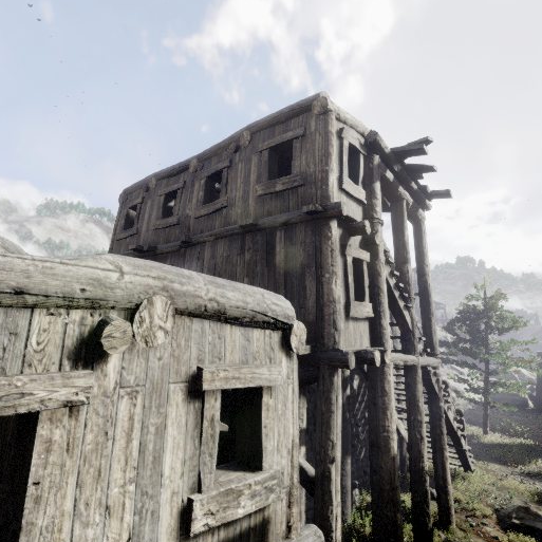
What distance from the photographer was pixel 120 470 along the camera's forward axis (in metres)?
2.54

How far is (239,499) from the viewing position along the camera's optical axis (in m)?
3.39

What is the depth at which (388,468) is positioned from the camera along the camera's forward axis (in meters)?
7.26

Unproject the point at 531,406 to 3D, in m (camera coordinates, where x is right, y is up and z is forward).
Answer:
(21.99, -11.41, 30.70)

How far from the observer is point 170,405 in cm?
295

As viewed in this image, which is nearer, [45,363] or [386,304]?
[45,363]

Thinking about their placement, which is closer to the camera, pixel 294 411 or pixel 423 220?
pixel 294 411

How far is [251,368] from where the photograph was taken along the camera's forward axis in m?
3.71

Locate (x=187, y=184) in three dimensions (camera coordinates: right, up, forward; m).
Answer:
(-2.63, 2.73, 10.38)

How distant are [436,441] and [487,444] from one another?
36.5 ft

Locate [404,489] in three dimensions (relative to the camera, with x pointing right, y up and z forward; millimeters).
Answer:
(4769, -7894, 12784)

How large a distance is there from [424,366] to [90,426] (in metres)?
9.93

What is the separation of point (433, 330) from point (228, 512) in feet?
33.7

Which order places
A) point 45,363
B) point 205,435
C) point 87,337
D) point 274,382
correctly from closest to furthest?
point 45,363
point 87,337
point 205,435
point 274,382

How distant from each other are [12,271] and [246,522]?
11.0 feet

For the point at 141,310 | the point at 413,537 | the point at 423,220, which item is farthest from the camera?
the point at 423,220

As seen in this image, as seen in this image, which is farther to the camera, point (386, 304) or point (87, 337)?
point (386, 304)

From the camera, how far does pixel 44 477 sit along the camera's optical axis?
6.86 ft

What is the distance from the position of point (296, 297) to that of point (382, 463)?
392cm

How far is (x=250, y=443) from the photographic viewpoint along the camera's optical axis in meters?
3.91

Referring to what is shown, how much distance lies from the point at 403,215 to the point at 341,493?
8379 millimetres

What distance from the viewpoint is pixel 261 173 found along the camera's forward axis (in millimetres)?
8359

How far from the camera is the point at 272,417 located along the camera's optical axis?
4001 millimetres
